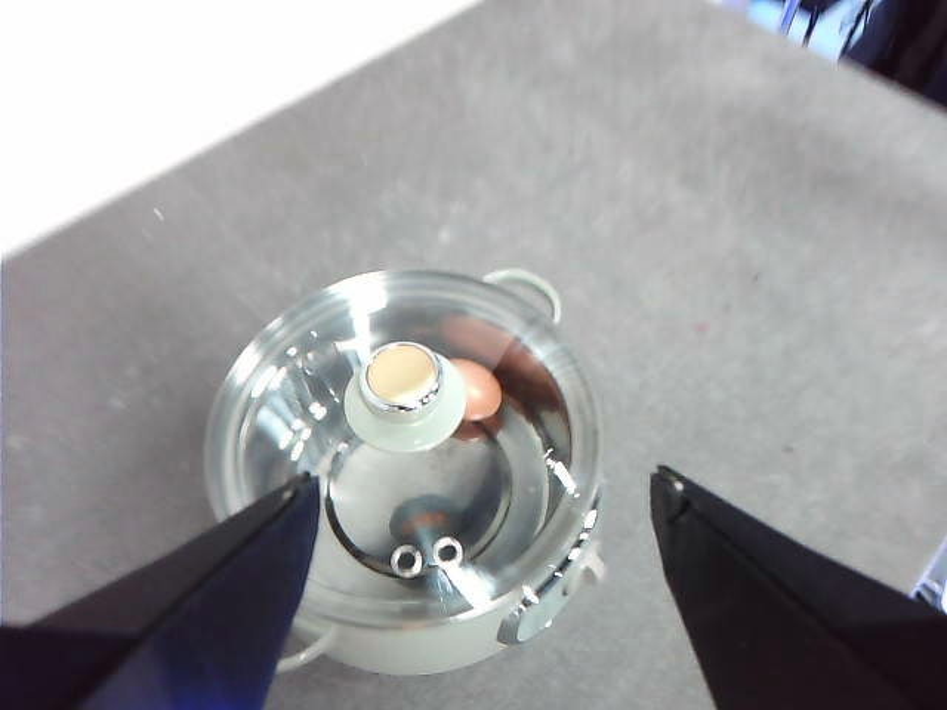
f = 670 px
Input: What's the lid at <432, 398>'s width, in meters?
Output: 0.236
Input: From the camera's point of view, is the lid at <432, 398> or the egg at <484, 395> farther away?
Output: egg
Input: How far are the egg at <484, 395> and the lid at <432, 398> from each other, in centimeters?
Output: 13.4
